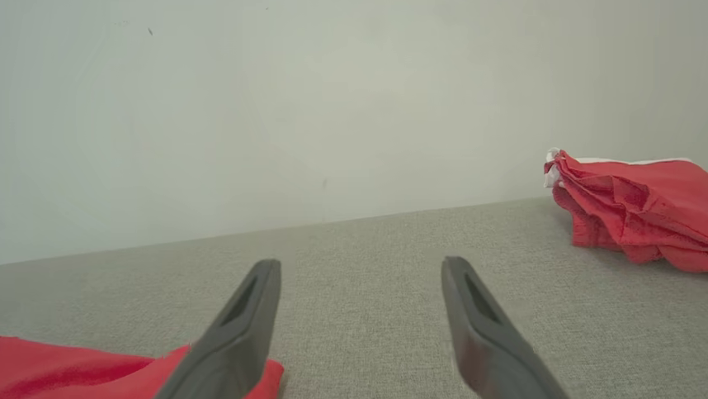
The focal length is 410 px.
> Which of the spot at column 383, row 246 and the spot at column 646, row 378 is at the greater distance from the camera?
A) the spot at column 646, row 378 B) the spot at column 383, row 246
B
> Measure the straight-line distance from the spot at column 11, row 372 to the spot at column 44, row 46.
A) 43.6 inches B) 10.6 inches C) 21.5 inches
C
> How far does the spot at column 323, row 116 lie from the point of view of this shot?
A) 24.2 inches B) 8.1 inches C) 11.6 inches D) 16.8 inches
A
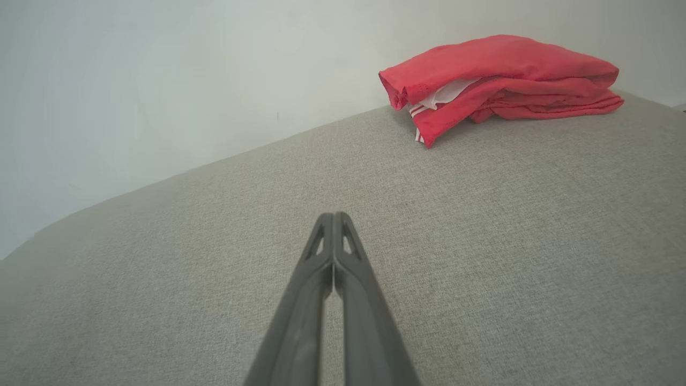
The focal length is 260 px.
> Which of the spot at column 147, row 206 and the spot at column 125, row 311 is at the greater distance from the camera?
A) the spot at column 125, row 311 B) the spot at column 147, row 206
B
> Measure the straight-line distance from the spot at column 412, row 172 to the spot at column 586, row 355.
A) 6.9 inches B) 24.7 inches C) 13.1 inches
A
> How far does the spot at column 586, row 355 lie from the point of view of this shot?
A) 4.8 inches B) 2.7 inches C) 0.8 inches D) 1.5 inches
A
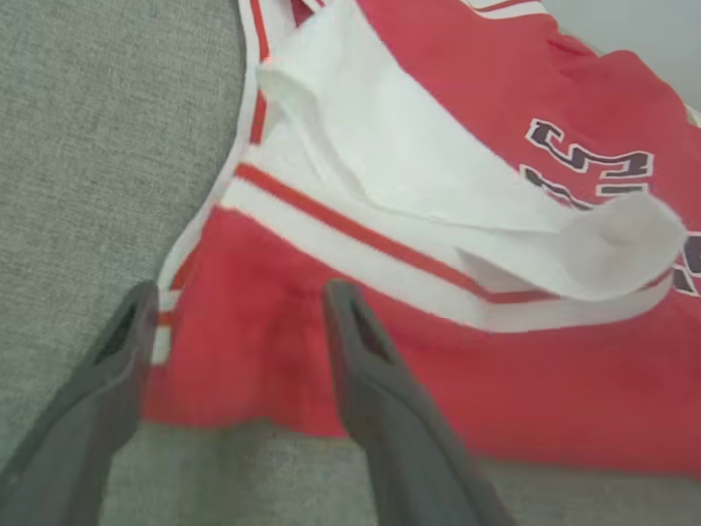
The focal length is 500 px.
> Which of the spot at column 209, row 153 and the spot at column 25, row 164 is at the greater distance from the camera?
A) the spot at column 25, row 164 B) the spot at column 209, row 153
B
> Measure the straight-line distance from the spot at column 616, row 299 to the spot at column 388, row 71.
A) 3.5 inches B) 0.9 inches C) 1.4 inches D) 2.2 inches
A
> How far does the spot at column 388, row 71 lie from the point of view of this shot?
A) 6.2 inches B) 3.2 inches
A
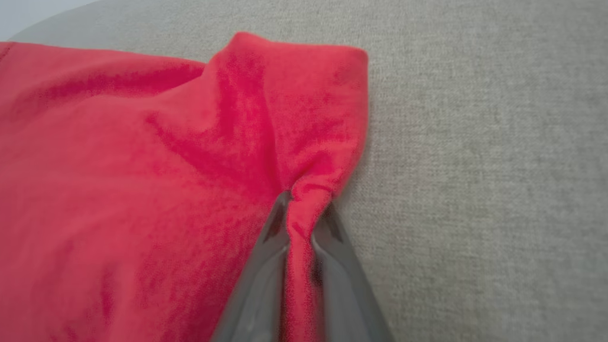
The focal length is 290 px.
> Which of the spot at column 586, row 222 and the spot at column 587, row 97 is at the greater distance from the camera?
A) the spot at column 586, row 222 B) the spot at column 587, row 97
B
> Measure the straight-line distance from the spot at column 460, row 290 to the spot at column 540, row 100.
A) 6.2 inches B) 3.0 inches
B
> How far does the spot at column 540, row 100 lie from the point of view of this shot?
A) 4.0 inches B) 1.9 inches C) 0.9 inches
A
